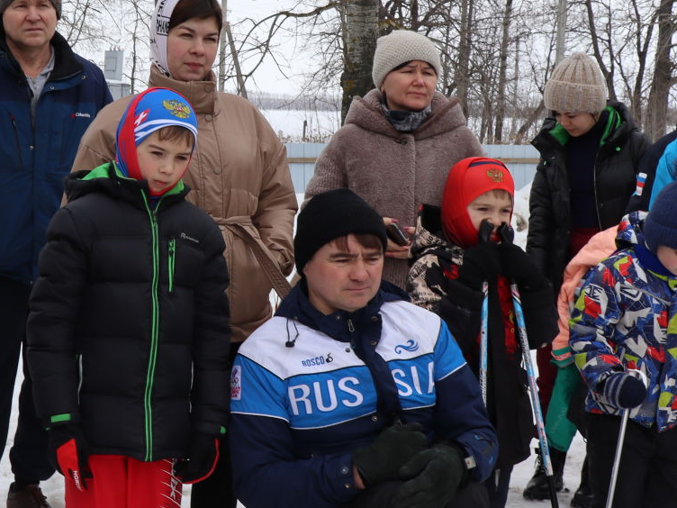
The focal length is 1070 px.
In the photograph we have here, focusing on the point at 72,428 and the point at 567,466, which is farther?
the point at 567,466

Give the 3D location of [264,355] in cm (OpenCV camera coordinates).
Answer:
(-23, 30, 321)

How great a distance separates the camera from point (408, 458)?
9.71ft

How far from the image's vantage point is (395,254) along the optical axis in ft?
12.8

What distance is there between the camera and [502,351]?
3.74 m

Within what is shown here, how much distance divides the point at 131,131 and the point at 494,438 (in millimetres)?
1376

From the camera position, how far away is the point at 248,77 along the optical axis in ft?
32.5

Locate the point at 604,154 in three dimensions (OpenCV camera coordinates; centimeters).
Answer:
(124, -48, 534)

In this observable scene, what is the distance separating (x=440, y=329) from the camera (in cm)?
337

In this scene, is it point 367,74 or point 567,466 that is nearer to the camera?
point 567,466

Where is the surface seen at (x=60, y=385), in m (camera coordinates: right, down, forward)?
(-0.78, 0.37, 2.95)

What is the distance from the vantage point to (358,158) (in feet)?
13.7

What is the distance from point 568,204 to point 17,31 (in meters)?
2.77

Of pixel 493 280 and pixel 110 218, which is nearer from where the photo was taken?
pixel 110 218

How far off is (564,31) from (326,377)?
1169 inches

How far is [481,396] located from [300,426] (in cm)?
57

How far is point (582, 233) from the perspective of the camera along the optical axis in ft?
17.6

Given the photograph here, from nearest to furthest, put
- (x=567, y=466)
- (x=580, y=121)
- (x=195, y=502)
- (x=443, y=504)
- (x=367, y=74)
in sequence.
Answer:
(x=443, y=504) → (x=195, y=502) → (x=580, y=121) → (x=567, y=466) → (x=367, y=74)

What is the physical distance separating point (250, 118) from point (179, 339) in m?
1.00

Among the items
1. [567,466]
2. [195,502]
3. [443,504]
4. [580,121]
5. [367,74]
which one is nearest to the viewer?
[443,504]

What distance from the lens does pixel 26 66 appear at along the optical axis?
414 centimetres

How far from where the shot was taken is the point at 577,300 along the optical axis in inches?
162

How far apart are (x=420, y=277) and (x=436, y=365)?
0.51m
